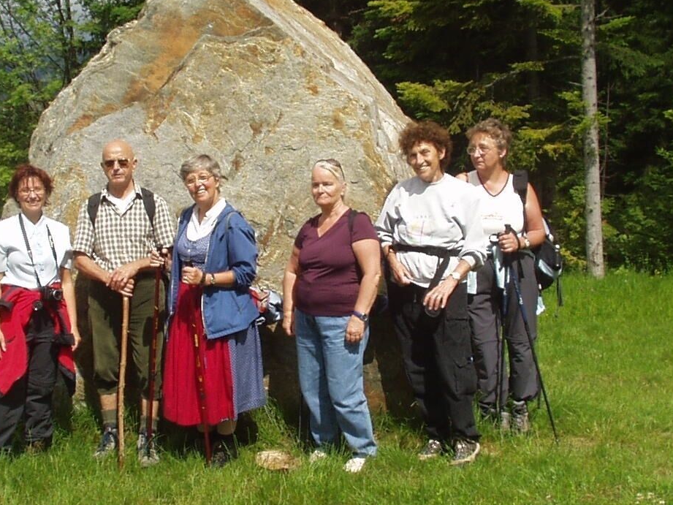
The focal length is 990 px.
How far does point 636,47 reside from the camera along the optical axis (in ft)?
72.8

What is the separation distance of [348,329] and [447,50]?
16.9 m

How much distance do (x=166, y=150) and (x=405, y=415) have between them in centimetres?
270

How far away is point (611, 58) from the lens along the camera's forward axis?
2145cm

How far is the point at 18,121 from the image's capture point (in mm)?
30182

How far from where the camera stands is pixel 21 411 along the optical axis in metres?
6.49

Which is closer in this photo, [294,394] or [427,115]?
[294,394]

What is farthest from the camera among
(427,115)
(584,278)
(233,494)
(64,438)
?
(427,115)

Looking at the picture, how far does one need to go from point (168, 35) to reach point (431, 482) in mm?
4116

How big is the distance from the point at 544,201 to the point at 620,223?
180 centimetres

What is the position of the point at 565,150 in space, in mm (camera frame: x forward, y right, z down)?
(18671, 4200, -1880)

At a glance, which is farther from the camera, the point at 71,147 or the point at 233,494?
the point at 71,147

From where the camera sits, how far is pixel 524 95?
2183 centimetres

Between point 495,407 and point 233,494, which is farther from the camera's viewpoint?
point 495,407

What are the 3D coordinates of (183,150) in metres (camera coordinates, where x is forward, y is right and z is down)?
(7.57, -1.18, -0.78)

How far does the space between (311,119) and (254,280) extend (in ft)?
4.70

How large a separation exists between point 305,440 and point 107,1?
2399cm

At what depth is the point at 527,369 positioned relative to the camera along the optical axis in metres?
7.16

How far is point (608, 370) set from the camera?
10.1m

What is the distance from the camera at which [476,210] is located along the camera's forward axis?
6389 millimetres

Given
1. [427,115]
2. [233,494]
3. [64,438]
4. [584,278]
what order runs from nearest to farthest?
[233,494] → [64,438] → [584,278] → [427,115]

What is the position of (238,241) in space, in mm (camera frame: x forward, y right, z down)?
(6334, -628, -70)

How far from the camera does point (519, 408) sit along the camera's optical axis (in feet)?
23.5
